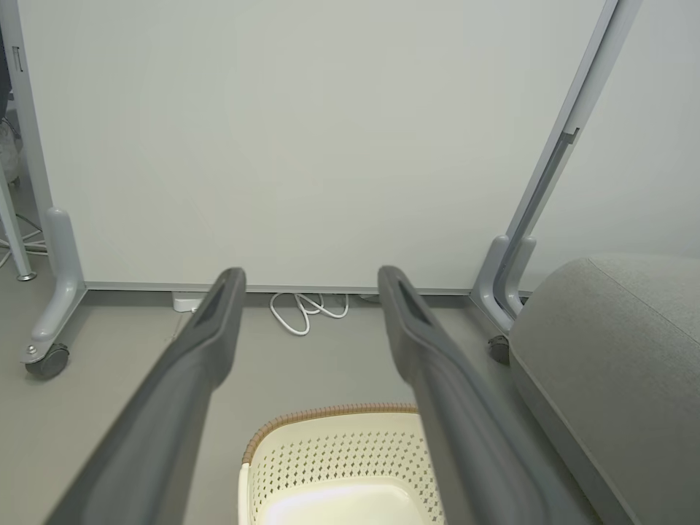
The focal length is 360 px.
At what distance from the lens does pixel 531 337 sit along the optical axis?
66.7 cm

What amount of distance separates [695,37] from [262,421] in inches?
43.42

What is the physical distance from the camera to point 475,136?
2.372ft

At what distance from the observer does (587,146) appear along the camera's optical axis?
793mm

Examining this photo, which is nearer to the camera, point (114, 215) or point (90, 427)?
point (90, 427)

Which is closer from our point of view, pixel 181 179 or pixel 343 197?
pixel 181 179

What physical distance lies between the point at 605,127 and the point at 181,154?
2.836 feet

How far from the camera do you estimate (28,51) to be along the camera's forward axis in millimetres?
471

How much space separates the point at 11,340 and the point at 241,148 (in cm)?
58.2

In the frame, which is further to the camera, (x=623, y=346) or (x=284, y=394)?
(x=284, y=394)

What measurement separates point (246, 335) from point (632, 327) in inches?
26.25

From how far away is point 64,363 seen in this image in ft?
1.973

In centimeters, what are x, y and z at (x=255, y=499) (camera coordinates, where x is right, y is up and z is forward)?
(-12.2, -30.9, 45.8)

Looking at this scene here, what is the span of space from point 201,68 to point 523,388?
801 mm

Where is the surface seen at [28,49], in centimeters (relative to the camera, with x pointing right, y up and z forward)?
(-48.2, 32.1, 46.9)

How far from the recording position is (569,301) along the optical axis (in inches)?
23.79

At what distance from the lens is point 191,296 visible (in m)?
0.786

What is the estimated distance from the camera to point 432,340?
0.074m

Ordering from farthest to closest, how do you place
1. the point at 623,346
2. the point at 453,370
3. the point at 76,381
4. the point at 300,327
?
the point at 300,327 → the point at 76,381 → the point at 623,346 → the point at 453,370

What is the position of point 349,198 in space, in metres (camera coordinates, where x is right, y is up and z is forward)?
(-0.001, 0.132, 0.732)

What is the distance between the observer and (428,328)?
0.078 m

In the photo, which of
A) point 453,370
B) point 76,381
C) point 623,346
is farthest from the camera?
point 76,381

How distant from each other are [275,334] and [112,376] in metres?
0.320
